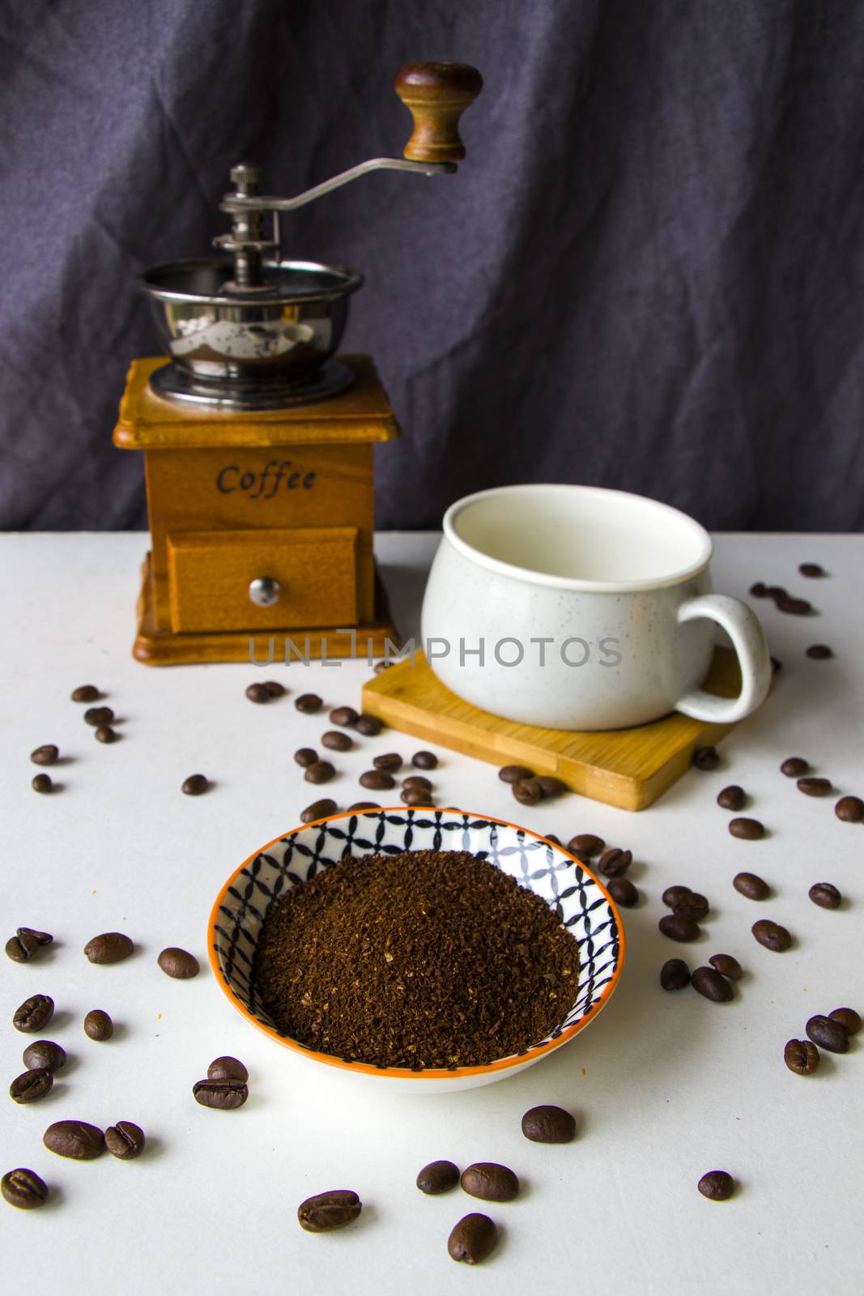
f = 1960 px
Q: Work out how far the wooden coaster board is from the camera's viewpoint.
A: 62.3 centimeters.
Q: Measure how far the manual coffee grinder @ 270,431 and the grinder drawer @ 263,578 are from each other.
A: 5.5 centimeters.
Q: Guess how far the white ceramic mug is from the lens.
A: 60.9 centimeters.
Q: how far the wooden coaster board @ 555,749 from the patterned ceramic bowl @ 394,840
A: 7.5 centimeters.
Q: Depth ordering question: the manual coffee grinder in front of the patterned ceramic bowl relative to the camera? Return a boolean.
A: False
